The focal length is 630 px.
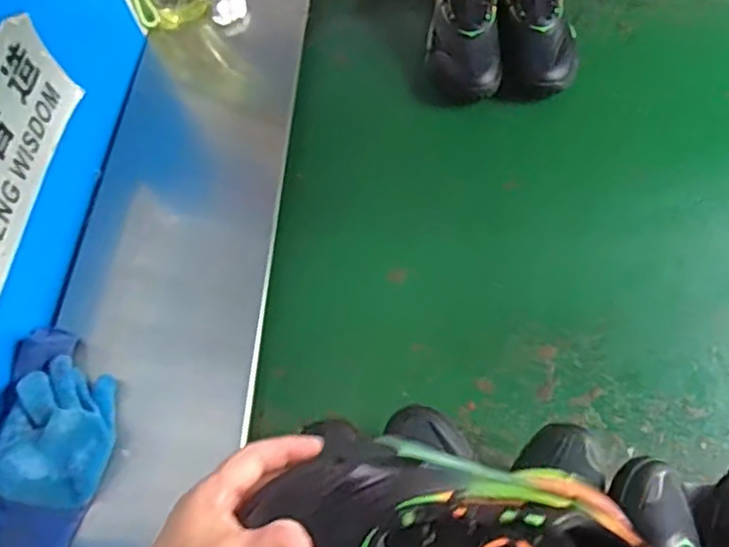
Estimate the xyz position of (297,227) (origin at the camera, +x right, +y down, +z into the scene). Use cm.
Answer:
(-8.0, -5.8, 79.0)

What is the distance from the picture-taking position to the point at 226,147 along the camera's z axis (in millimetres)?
1038

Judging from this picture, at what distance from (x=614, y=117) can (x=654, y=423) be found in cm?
44.1

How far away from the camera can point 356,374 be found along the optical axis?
0.714m

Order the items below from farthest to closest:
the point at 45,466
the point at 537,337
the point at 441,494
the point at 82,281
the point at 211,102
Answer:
the point at 211,102 > the point at 82,281 > the point at 537,337 > the point at 45,466 > the point at 441,494

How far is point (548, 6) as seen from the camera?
87.0 cm

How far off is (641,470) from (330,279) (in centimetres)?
39.4

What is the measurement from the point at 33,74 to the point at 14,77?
0.032 m

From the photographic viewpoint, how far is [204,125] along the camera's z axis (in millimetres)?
1009

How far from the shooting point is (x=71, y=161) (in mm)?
805

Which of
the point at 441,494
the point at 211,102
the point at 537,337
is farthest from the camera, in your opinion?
the point at 211,102

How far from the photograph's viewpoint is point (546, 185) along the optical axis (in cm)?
82.2

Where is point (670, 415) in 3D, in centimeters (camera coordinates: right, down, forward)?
(33.6, 15.5, 66.7)

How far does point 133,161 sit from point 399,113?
1.276 ft

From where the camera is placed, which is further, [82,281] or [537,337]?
[82,281]

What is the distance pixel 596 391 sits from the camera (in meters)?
0.685

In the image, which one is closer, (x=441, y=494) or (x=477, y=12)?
(x=441, y=494)

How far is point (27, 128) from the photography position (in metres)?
0.722

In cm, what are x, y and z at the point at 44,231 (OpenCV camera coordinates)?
(-35.9, -5.0, 75.2)

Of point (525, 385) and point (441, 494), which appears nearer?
point (441, 494)

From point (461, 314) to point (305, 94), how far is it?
15.58 inches

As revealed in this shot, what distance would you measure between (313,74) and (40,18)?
337mm

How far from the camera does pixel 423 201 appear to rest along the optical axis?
81.2 centimetres
